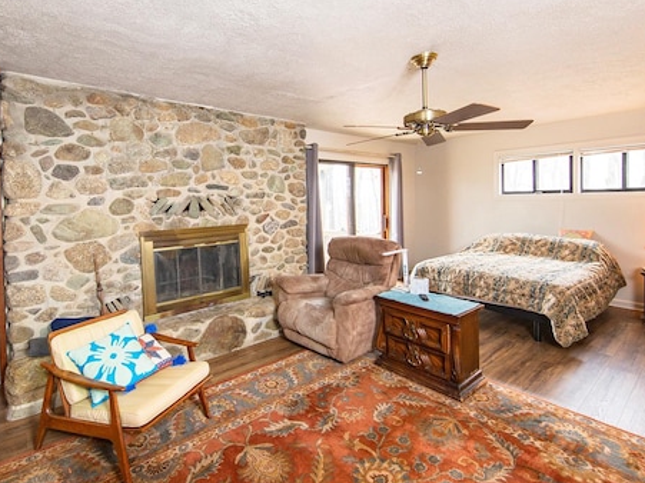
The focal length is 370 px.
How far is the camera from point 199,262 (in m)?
3.68

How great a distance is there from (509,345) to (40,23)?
14.6 feet

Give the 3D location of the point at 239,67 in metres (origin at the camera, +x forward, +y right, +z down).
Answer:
(2.60, -0.62, -1.29)

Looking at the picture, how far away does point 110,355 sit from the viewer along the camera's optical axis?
83.4 inches

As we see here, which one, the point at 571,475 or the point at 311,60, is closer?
the point at 571,475

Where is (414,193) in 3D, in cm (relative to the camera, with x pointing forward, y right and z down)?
(682, 165, -90)

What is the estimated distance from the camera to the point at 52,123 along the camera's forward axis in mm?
2709

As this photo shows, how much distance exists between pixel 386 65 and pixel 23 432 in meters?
3.49

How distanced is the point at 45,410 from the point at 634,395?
3909mm

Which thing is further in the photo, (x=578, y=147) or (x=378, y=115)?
(x=578, y=147)

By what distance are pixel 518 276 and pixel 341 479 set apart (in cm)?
291

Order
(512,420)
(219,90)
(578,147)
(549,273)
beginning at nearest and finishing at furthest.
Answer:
(512,420) → (219,90) → (549,273) → (578,147)

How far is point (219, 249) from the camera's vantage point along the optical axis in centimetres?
385

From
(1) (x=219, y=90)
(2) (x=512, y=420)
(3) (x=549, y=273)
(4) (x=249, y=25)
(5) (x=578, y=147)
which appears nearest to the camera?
(4) (x=249, y=25)

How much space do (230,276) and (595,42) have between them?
3587mm

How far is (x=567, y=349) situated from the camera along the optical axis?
12.0ft

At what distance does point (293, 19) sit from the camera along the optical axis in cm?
194

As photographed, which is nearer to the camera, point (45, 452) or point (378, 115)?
point (45, 452)

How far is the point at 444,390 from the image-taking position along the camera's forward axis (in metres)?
2.79

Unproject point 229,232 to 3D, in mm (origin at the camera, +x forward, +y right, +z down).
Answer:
(3870, -1004, -111)

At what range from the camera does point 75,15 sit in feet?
5.86

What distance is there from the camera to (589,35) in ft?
7.68

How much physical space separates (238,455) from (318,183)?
3.34 metres
